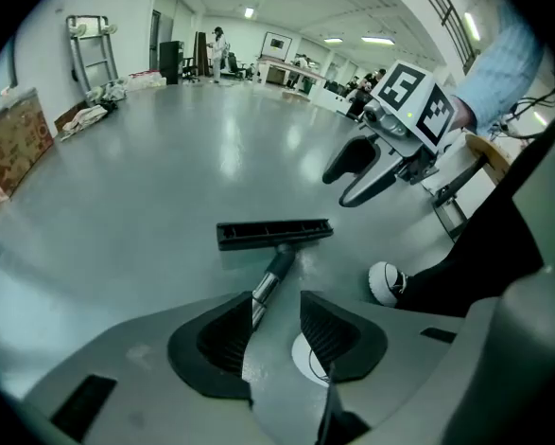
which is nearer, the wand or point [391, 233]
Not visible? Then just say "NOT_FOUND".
the wand
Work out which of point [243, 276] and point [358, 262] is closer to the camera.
point [243, 276]
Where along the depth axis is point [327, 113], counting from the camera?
1.605 meters
